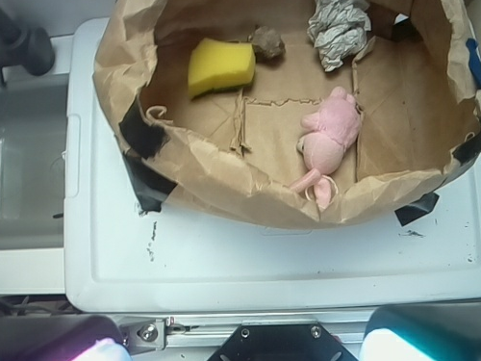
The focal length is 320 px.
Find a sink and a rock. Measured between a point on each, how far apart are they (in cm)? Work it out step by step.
Sink: pixel (0, 169), depth: about 37.0 cm
Rock: pixel (268, 43), depth: about 27.5 cm
Difference across the image: about 32.9 cm
Depth difference = 37.0 - 27.5 = 9.5 cm
Distance = sqrt(difference across the image^2 + depth difference^2) = sqrt(32.9^2 + 9.5^2) = 34.2 cm
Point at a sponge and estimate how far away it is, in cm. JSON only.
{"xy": [221, 65], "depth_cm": 26.6}
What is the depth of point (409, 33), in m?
0.280
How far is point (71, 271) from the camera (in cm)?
29.1
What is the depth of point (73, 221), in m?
0.296
